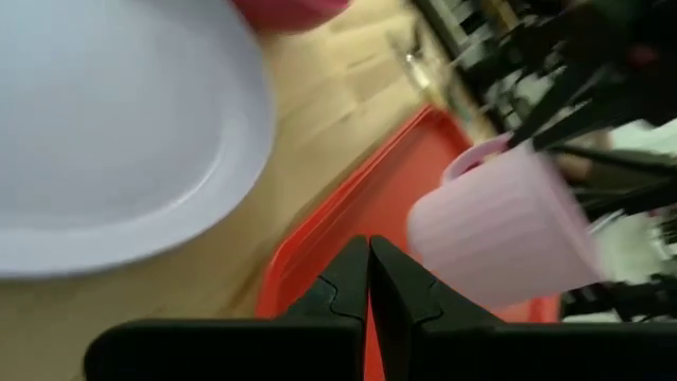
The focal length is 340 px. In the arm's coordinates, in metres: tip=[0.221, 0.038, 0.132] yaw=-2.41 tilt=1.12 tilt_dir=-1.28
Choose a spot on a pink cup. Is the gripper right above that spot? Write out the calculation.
Pink cup: pixel (501, 239)
Where the gripper would land: (200, 330)
Error right in the image ≈ 0.099 m
Error up in the image ≈ 0.036 m
Image right, in the arm's axes = (cos(yaw), sin(yaw)) = (cos(-2.41), sin(-2.41)) = (-0.744, -0.668)
Image up, in the arm's axes = (-sin(yaw), cos(yaw)) = (0.668, -0.744)
Move = error right × image right + error up × image up = 0.099 × (-0.744, -0.668) + 0.036 × (0.668, -0.744) = (-0.050, -0.093) m
Target = tip + move = (0.221, 0.038) + (-0.050, -0.093) = (0.171, -0.055) m
Length of the move = √((-0.050)² + (-0.093)²) = 0.106 m
Lined up (within 0.02 m)? 0.106 ≥ 0.02, so no
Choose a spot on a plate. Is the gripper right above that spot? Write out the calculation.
Plate: pixel (138, 114)
Where the gripper would land: (200, 330)
Error right in the image ≈ -0.072 m
Error up in the image ≈ 0.121 m
Image right, in the arm's axes = (cos(yaw), sin(yaw)) = (cos(-2.41), sin(-2.41)) = (-0.744, -0.668)
Image up, in the arm's axes = (-sin(yaw), cos(yaw)) = (0.668, -0.744)
Move = error right × image right + error up × image up = -0.072 × (-0.744, -0.668) + 0.121 × (0.668, -0.744) = (0.134, -0.042) m
Target = tip + move = (0.221, 0.038) + (0.134, -0.042) = (0.355, -0.004) m
Length of the move = √(0.134² + (-0.042)²) = 0.140 m
Lined up (within 0.02 m)? 0.140 ≥ 0.02, so no
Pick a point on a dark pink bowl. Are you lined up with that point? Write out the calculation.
Dark pink bowl: pixel (269, 20)
Where the gripper would land: (200, 330)
Error right in the image ≈ -0.018 m (measured parallel to the ground, though from here the point appears right of the landing spot)
Error up in the image ≈ 0.236 m
Image right, in the arm's axes = (cos(yaw), sin(yaw)) = (cos(-2.41), sin(-2.41)) = (-0.744, -0.668)
Image up, in the arm's axes = (-sin(yaw), cos(yaw)) = (0.668, -0.744)
Move = error right × image right + error up × image up = -0.018 × (-0.744, -0.668) + 0.236 × (0.668, -0.744) = (0.171, -0.164) m
Target = tip + move = (0.221, 0.038) + (0.171, -0.164) = (0.392, -0.126) m
Length of the move = √(0.171² + (-0.164)²) = 0.237 m
Lined up (within 0.02 m)? 0.237 ≥ 0.02, so no
